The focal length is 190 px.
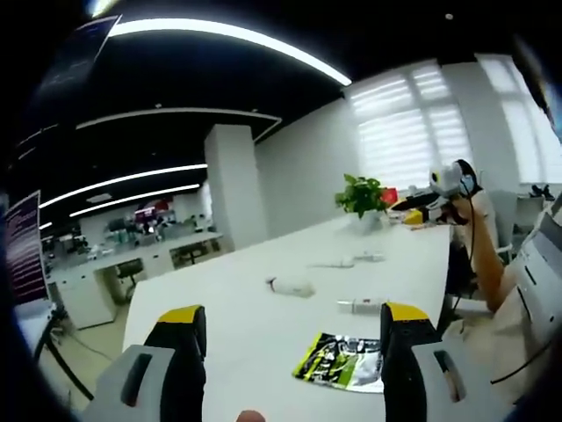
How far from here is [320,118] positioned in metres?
2.721

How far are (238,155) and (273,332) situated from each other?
289.1 centimetres

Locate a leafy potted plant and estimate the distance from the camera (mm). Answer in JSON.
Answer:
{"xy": [361, 198], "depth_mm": 1087}

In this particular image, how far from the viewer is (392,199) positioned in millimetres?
1672

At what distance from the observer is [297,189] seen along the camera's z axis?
3.367 meters

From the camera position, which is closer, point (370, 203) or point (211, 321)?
point (211, 321)

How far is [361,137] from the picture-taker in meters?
2.341

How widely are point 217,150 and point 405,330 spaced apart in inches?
118.91

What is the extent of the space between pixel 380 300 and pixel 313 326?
0.172 meters

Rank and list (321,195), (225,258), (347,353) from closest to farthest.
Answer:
(347,353)
(225,258)
(321,195)

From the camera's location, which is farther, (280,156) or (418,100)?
(280,156)

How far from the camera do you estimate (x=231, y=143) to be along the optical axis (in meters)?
2.726

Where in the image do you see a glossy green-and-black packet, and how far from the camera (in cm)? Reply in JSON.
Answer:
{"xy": [344, 361], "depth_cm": 23.0}

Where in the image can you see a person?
(470, 232)

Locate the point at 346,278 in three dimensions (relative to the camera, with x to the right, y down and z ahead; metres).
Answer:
(0.180, 0.180, 0.549)

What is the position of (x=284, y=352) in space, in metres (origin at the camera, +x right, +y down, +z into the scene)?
(-0.008, 0.247, 0.289)

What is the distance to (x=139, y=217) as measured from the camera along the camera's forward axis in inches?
149.09

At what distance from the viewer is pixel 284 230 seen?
3810mm

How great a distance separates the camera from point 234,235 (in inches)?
107.38

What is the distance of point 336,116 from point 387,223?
215.2 cm
